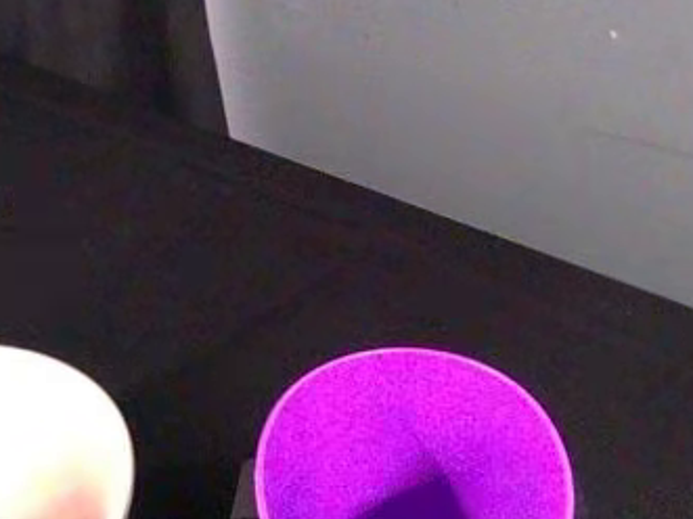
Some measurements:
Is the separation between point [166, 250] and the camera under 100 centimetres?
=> yes
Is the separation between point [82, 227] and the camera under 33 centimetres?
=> no
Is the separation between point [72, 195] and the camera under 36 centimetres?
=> no
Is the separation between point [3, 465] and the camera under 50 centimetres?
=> yes
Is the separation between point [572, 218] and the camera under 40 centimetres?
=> no
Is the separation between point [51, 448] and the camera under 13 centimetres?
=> no
